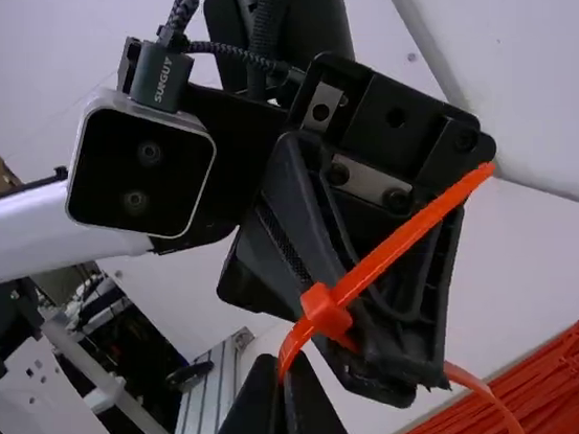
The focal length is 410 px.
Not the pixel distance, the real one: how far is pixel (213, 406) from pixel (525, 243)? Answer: ~59.2 centimeters
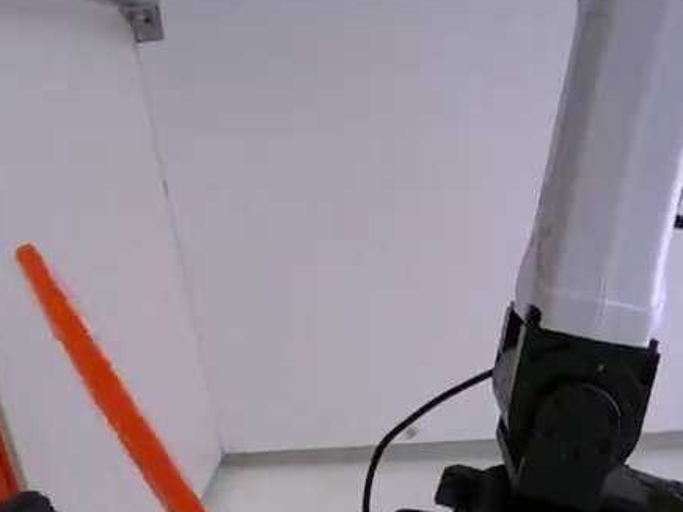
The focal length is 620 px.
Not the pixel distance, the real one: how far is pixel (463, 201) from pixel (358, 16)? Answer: ~26.6 centimeters
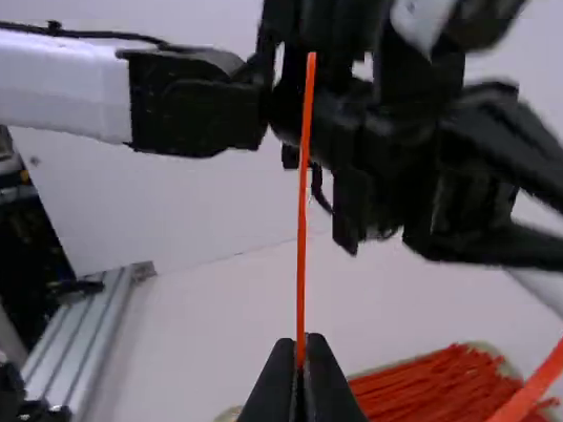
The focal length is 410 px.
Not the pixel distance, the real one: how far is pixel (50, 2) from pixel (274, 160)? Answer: ~47.0 centimeters
